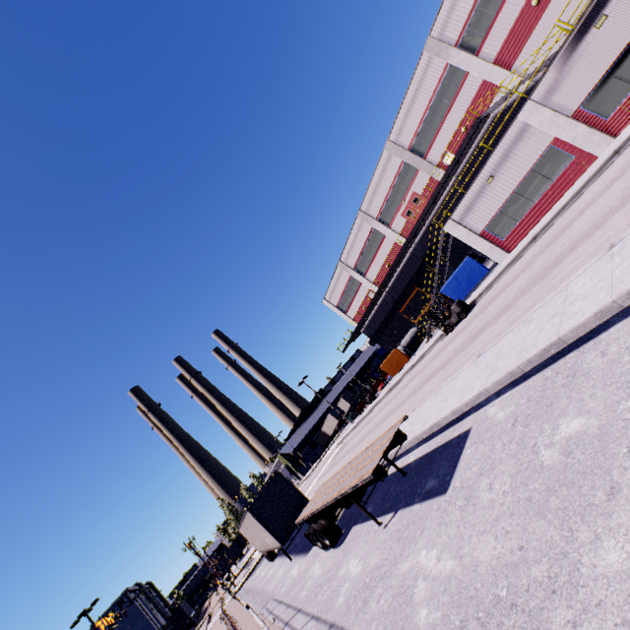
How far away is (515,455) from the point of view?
6.21 m

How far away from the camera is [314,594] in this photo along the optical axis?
35.2 ft

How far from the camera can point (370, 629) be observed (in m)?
5.98

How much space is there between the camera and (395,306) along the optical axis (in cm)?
4006

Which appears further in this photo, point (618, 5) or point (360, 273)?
point (360, 273)

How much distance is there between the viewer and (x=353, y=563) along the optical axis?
32.6ft

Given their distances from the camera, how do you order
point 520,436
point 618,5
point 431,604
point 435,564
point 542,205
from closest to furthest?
point 431,604, point 435,564, point 520,436, point 618,5, point 542,205

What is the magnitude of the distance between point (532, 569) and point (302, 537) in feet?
70.1

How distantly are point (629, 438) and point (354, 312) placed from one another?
140ft

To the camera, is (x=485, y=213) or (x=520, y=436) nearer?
(x=520, y=436)

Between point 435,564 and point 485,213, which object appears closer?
point 435,564

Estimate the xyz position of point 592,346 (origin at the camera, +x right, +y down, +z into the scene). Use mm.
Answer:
(5653, 633, 6426)

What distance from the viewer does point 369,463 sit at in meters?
9.16

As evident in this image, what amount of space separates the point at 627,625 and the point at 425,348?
26.9 m

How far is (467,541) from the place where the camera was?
18.7ft

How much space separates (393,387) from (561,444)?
93.5 feet

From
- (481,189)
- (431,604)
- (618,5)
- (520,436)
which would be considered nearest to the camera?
(431,604)

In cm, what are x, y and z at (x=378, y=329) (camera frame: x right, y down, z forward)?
(885, 199, 4391)

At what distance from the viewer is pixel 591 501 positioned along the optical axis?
405 centimetres

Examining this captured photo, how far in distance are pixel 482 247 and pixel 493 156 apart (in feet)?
20.3

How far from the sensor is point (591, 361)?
20.0 ft

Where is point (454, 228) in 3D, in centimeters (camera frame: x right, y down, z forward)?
(1061, -656, 2398)

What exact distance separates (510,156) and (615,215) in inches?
499
